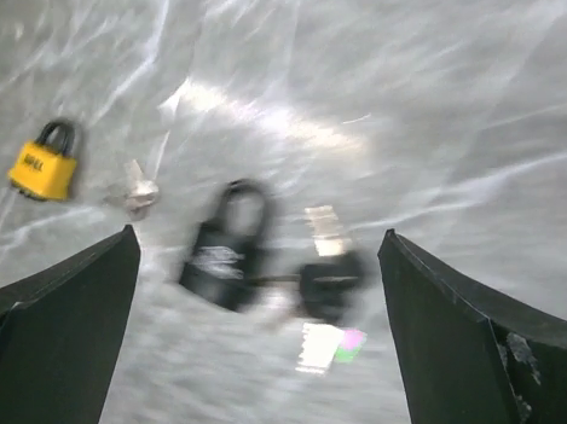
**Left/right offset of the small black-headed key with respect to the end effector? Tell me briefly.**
Maybe 1.6 inches right.

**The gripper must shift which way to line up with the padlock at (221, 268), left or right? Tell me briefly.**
That's left.

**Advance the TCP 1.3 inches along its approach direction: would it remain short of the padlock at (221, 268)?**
Yes.

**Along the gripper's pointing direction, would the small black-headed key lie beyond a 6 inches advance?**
No.

